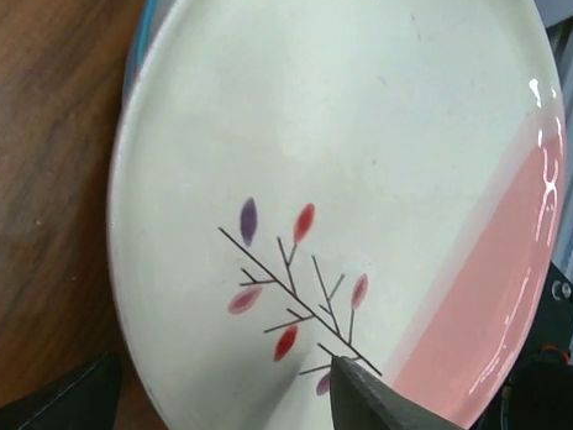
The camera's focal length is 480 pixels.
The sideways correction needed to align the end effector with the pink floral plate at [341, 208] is 4.0 cm right.
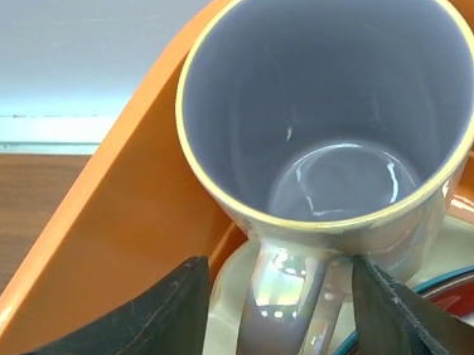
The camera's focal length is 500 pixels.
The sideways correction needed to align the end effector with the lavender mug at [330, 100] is 2.0 cm right.
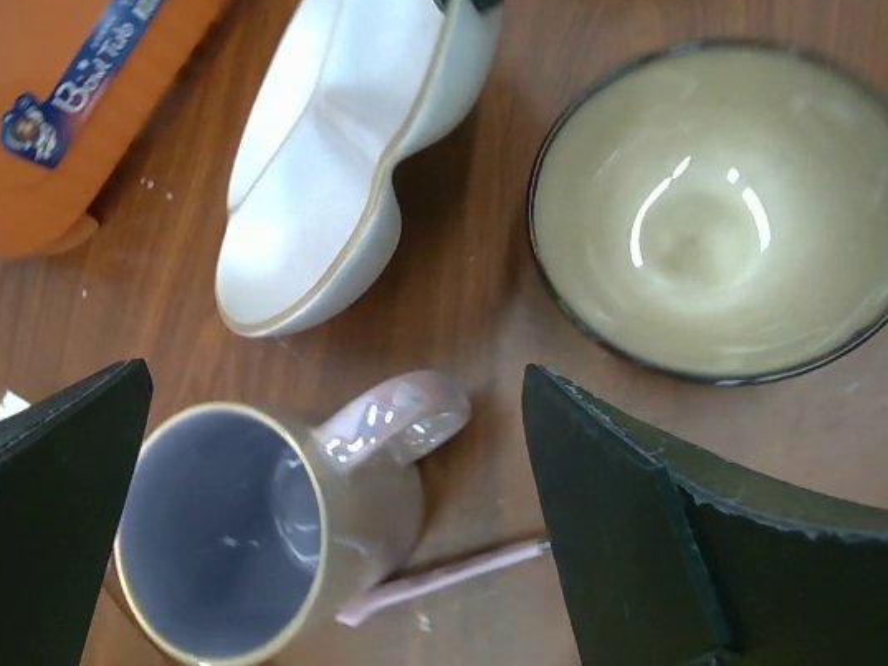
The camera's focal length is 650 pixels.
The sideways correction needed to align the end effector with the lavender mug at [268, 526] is 3.9 cm left.
